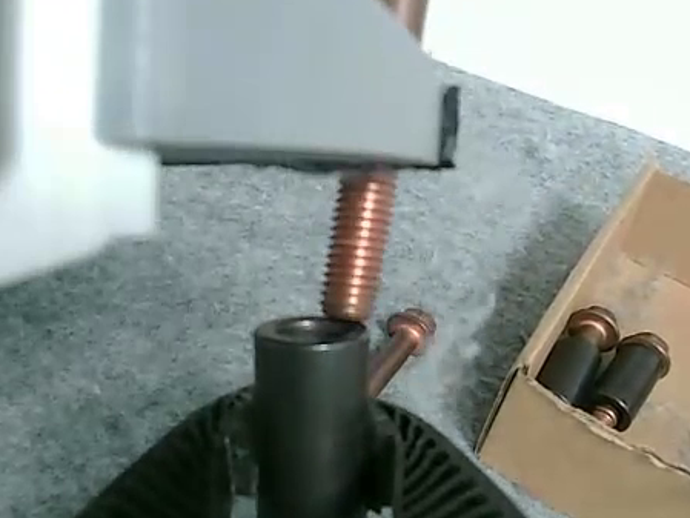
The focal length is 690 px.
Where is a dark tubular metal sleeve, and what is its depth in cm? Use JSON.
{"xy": [311, 412], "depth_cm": 10.5}
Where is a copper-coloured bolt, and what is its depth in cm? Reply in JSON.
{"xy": [411, 328], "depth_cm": 26.6}
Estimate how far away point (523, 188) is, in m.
0.39
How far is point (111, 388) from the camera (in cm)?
23.5
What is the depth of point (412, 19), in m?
0.11
